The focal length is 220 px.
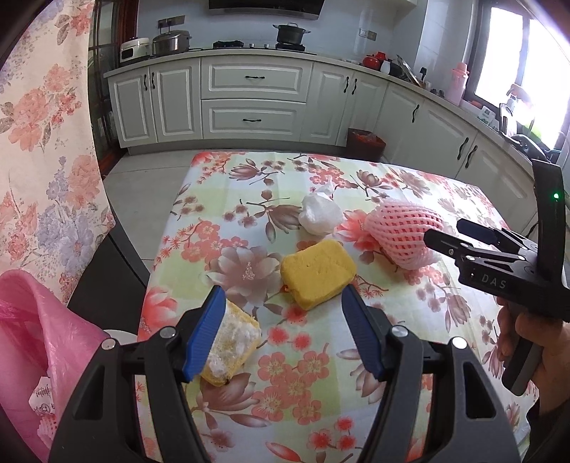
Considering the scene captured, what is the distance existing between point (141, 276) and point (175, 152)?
3.899 feet

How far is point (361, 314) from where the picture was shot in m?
0.091

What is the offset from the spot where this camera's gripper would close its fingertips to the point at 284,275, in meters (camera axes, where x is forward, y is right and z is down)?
(0.064, 0.001, 0.002)

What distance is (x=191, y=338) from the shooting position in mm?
74

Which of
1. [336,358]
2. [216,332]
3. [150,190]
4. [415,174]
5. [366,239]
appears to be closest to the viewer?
[216,332]

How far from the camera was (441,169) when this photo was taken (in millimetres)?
887

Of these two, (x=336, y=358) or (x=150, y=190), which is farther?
(x=150, y=190)

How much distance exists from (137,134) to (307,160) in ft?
5.383

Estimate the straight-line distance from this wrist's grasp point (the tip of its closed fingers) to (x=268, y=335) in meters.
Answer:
0.075

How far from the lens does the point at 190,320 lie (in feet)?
0.279

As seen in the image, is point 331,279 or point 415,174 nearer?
point 331,279

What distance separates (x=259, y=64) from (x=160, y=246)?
1407 millimetres

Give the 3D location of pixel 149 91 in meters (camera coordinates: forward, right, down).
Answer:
(1.079, -0.943, -1.004)

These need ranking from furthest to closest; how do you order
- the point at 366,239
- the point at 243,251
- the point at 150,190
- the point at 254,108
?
the point at 254,108 > the point at 150,190 > the point at 366,239 > the point at 243,251

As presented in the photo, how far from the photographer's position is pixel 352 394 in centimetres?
14.8

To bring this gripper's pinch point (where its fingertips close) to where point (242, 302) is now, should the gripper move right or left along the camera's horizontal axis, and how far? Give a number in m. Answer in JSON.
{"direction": "left", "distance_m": 0.038}

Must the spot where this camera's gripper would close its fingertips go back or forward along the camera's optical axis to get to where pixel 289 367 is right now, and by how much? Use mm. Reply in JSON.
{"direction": "forward", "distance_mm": 32}

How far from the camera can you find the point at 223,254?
23.2cm

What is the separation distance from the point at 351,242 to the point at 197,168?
262 mm

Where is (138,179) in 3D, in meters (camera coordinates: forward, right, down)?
(1.262, -1.017, -0.387)

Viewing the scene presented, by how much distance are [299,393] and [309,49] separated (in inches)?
83.04

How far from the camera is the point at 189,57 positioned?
0.976 m

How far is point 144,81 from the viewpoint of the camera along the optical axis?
100.6 centimetres

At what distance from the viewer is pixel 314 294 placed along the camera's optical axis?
0.182 m

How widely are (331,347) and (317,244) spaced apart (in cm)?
9.9

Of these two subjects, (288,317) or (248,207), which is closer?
(288,317)

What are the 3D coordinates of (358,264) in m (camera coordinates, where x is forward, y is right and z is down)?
(0.243, 0.087, 0.034)
